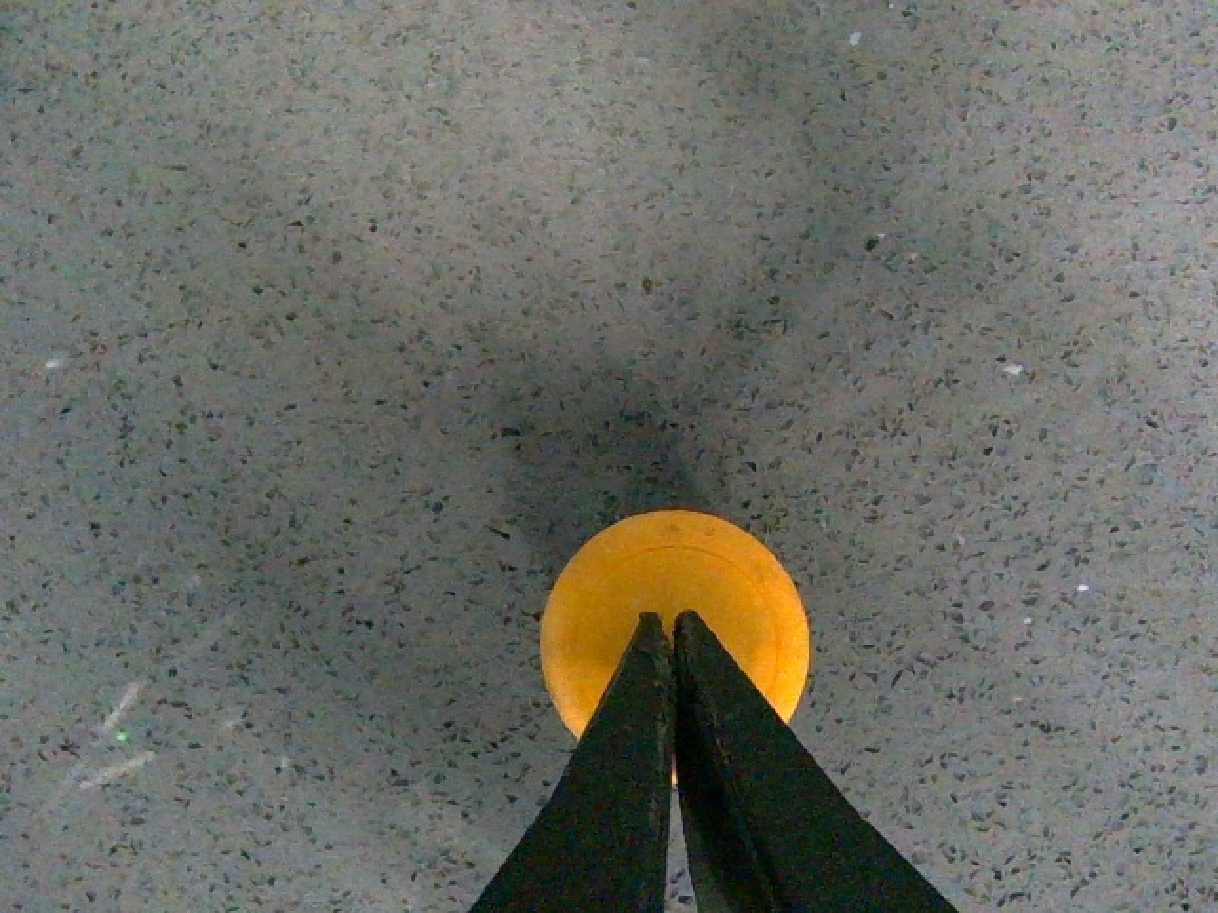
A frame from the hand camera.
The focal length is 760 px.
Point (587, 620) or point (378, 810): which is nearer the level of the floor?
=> Point (378, 810).
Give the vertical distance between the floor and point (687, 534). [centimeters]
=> ~6.7 cm.
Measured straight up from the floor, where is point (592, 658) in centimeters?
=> ~6.8 cm.
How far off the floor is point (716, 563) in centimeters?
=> ~6.9 cm.
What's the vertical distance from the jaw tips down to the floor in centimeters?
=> ~7.1 cm.
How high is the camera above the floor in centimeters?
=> ~17.3 cm.
